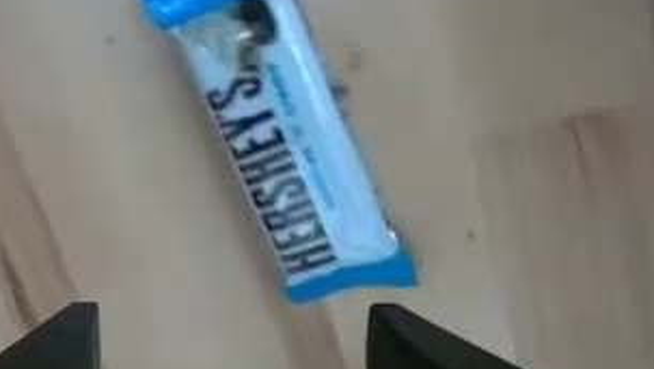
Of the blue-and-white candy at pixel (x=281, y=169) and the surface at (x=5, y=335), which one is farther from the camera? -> surface at (x=5, y=335)
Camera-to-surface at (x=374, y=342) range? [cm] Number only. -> 10.6
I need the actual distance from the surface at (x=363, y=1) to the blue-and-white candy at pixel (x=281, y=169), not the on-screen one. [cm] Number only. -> 4.3
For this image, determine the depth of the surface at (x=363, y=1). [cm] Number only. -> 16.8
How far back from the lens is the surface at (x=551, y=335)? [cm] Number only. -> 19.1
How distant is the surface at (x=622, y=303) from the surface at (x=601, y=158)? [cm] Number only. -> 3.8
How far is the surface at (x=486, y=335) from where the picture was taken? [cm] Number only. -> 19.2
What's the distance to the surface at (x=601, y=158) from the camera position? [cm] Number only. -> 17.6
